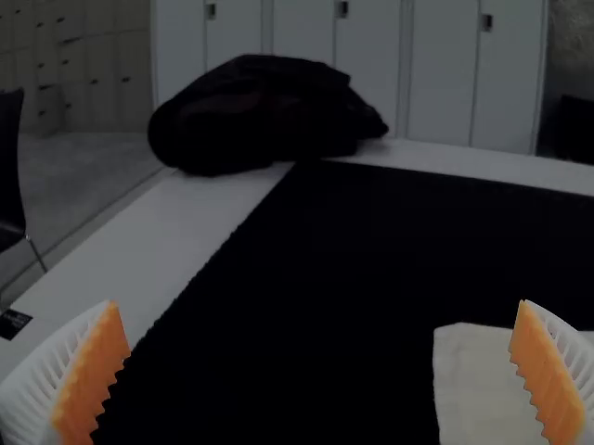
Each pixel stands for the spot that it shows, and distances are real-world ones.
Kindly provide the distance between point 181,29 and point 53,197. around 158 cm
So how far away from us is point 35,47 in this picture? around 366 cm
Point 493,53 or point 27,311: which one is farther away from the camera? point 493,53
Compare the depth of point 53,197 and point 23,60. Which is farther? point 23,60
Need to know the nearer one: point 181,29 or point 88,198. point 88,198
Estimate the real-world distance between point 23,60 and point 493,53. around 402 cm
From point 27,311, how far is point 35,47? around 431 cm
